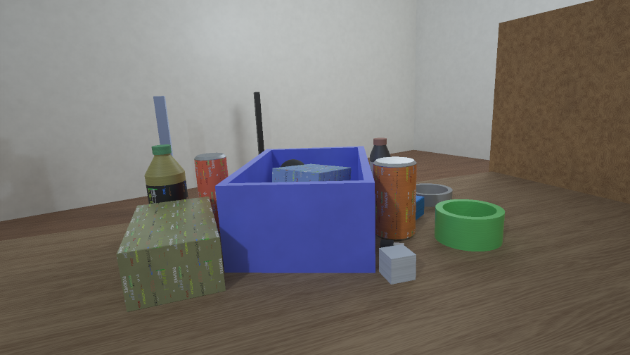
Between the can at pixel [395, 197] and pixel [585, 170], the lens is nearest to the can at pixel [395, 197].
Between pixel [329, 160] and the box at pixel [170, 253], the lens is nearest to the box at pixel [170, 253].
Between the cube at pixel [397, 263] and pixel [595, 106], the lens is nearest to the cube at pixel [397, 263].
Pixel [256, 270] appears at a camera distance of 48 centimeters.
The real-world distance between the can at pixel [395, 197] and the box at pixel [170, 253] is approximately 32 centimeters.
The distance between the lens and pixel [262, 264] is 47 centimeters.
